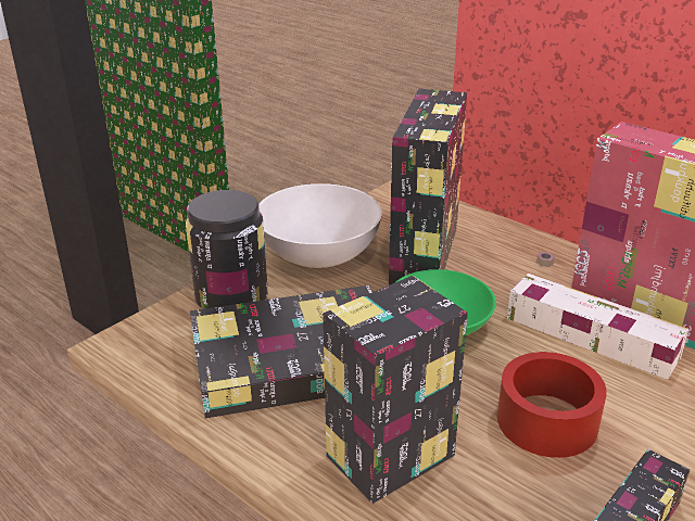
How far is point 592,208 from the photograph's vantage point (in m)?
0.889

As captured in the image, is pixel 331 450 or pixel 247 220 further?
pixel 247 220

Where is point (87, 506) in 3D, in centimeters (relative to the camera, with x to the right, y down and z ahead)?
(-60.0, 56.7, 184.2)

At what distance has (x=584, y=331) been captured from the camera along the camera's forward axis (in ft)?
2.863

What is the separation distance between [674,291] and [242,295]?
0.479m

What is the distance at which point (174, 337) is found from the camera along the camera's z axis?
90.4cm

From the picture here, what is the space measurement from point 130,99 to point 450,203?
1930 mm

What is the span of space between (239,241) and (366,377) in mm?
307

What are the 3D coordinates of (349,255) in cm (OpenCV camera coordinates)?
(0.2, -0.6, 98.9)

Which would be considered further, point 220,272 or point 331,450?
point 220,272

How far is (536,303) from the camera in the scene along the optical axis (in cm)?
89.5

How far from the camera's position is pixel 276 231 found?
3.495ft

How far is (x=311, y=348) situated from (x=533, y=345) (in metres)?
0.251

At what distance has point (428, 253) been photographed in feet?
3.126

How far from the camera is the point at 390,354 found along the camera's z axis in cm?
62.1

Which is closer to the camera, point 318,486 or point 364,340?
point 364,340

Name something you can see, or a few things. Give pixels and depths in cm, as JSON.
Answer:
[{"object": "bowl", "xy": [319, 224], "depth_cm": 109.7}, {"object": "box", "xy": [597, 325], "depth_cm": 85.9}, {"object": "book", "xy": [264, 351], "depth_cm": 82.7}]

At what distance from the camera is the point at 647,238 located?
860 millimetres
